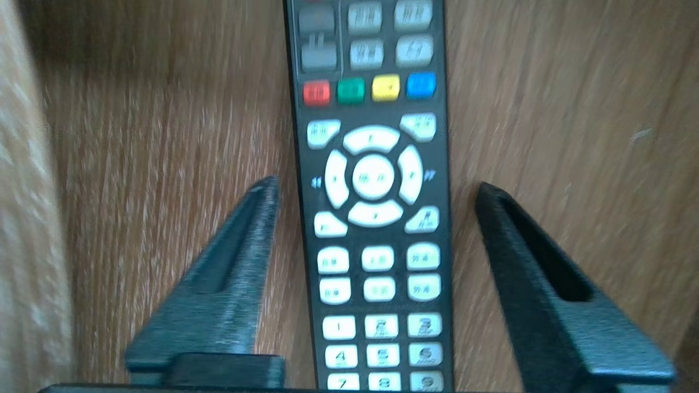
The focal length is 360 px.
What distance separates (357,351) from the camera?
5.46 inches

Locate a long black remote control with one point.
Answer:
(377, 273)

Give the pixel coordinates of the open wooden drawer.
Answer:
[163, 137]

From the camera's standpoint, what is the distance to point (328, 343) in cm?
13.8

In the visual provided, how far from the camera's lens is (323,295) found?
0.136 m

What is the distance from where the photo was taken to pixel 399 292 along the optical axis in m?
0.126

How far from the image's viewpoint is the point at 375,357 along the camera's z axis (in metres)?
0.138

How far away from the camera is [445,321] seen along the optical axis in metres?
0.131
